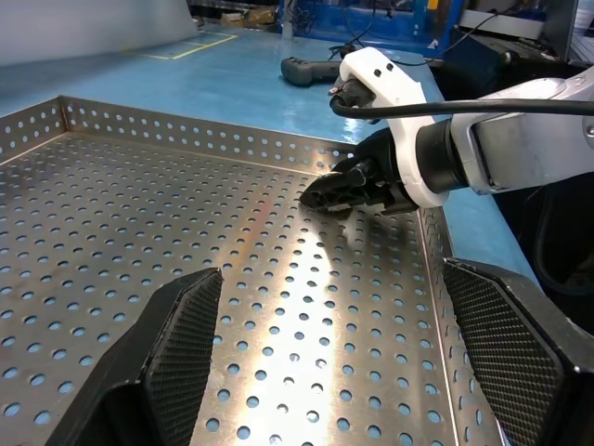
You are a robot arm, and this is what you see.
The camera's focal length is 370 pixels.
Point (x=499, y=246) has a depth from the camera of thirty centimetres.
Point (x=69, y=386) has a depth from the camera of seventeen centimetres.
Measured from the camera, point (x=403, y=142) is twenty-four centimetres away.
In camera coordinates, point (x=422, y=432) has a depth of seventeen centimetres.
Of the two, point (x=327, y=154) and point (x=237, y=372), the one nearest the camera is point (x=237, y=372).
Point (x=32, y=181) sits thirty centimetres from the camera.
